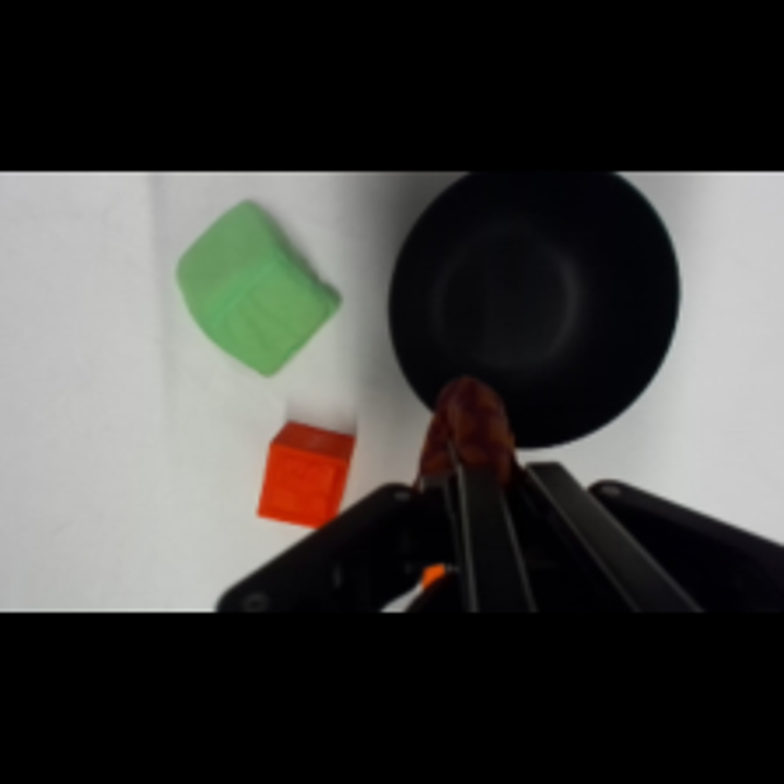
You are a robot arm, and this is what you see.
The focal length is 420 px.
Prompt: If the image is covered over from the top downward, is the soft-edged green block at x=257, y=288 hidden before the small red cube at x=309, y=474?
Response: yes

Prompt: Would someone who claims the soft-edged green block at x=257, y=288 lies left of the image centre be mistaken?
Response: no

